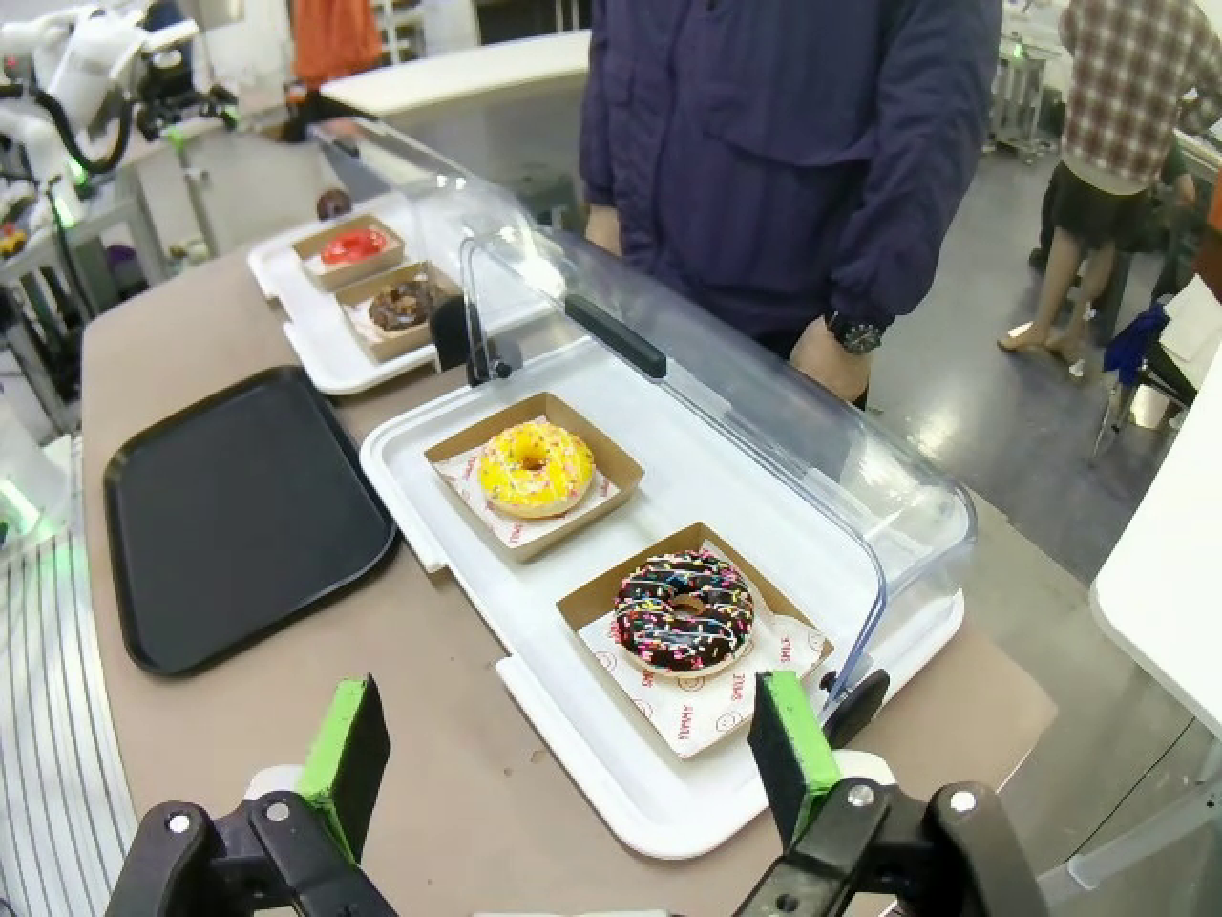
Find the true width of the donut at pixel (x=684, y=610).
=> about 9.1 centimetres
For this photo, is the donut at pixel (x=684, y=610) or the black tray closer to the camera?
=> the donut
